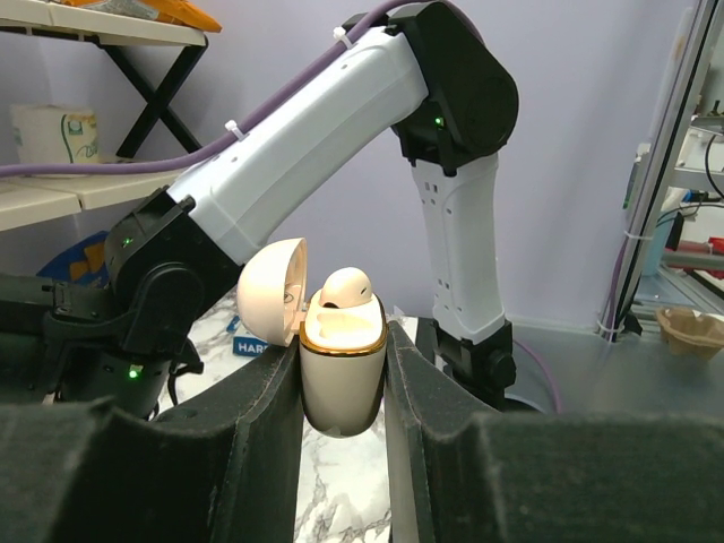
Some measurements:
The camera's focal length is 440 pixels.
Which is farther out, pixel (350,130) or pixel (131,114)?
Pixel (131,114) is more distant.
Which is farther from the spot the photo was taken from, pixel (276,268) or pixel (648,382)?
Pixel (648,382) is the farther one.
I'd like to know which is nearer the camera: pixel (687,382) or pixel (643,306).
The closer one is pixel (687,382).
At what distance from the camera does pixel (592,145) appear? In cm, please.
The depth is 69.2 centimetres.
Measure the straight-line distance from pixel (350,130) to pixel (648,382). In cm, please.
Best guess: 61.6 centimetres.
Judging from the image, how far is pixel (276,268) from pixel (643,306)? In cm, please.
Just about 89.3 centimetres.
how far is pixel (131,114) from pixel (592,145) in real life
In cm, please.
Close to 78.5 centimetres.
